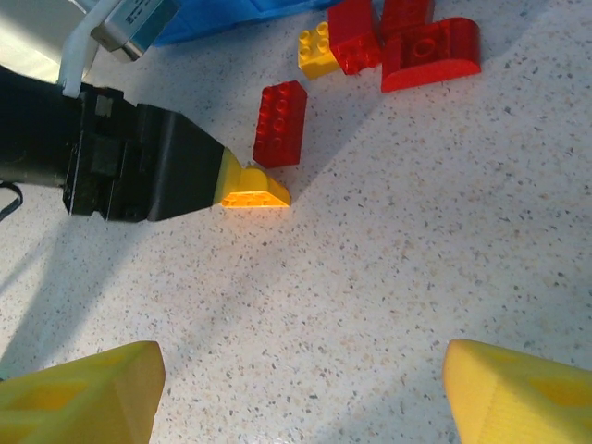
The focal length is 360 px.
deeper object, the red legos at (430, 55) vs the small yellow lego at (316, 51):
the small yellow lego
depth of point (569, 182):
19.0 cm
point (115, 72) camera depth:
46.5 cm
camera depth of point (344, 420):
21.1 cm
camera-to-point (54, 134) distance:
17.7 cm
point (339, 19) depth estimate:
25.9 cm
point (171, 188) distance from viewpoint:
19.1 cm
